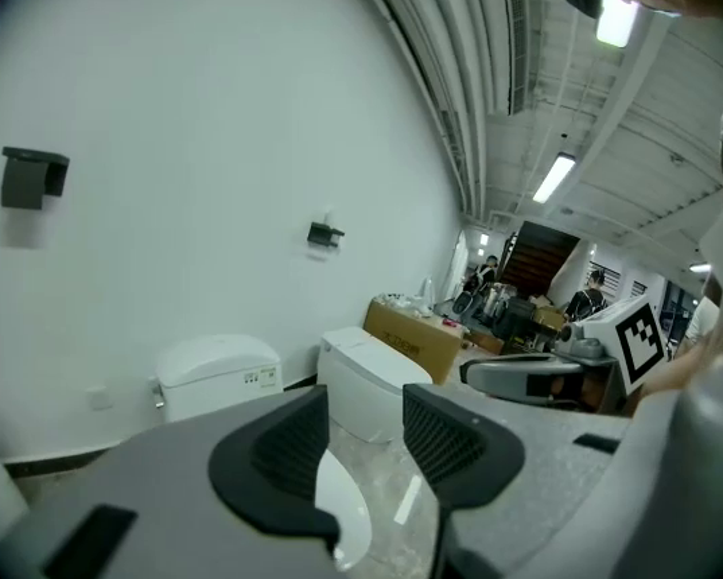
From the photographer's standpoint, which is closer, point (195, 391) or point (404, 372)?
point (195, 391)

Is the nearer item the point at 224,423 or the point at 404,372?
the point at 224,423

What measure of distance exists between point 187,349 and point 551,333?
4.323 m

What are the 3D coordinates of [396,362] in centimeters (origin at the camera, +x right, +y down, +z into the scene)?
(20.5, 43.4, 114.7)

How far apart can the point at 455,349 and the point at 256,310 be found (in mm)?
1359

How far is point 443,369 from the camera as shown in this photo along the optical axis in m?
1.455

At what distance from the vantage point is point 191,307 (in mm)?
617

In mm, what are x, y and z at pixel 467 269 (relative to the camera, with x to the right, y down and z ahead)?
(2948, -542, 5216)

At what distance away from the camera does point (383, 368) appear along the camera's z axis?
104.2cm

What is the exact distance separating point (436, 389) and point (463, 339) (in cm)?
392.4

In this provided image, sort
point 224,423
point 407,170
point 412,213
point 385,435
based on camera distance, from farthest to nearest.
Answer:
point 412,213 → point 407,170 → point 385,435 → point 224,423

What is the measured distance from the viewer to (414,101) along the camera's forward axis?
126.7 centimetres

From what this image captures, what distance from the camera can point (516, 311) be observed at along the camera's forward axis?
3110 mm

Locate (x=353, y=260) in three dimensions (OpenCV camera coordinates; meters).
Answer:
(-0.055, -0.196, 1.358)

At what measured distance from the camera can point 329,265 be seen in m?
1.173

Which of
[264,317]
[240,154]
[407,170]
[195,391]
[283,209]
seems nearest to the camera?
[195,391]

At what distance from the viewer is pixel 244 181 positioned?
24.76 inches

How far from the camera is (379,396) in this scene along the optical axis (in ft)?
3.182

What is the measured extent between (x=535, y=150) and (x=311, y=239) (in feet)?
9.283

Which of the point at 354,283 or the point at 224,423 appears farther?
the point at 354,283

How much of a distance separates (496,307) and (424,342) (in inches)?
127.49

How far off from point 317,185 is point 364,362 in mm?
931

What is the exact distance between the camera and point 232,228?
0.660 meters
